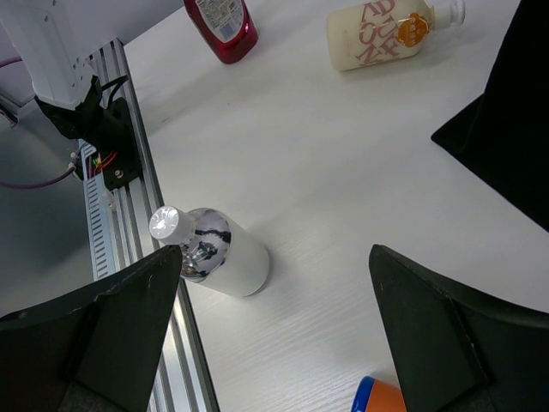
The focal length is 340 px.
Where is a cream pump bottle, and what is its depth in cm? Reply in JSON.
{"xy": [376, 32], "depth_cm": 41.9}
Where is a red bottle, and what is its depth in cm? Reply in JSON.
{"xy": [224, 21], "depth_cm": 52.2}
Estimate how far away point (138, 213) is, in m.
0.523
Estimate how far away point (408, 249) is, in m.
0.367
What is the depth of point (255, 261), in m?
0.371
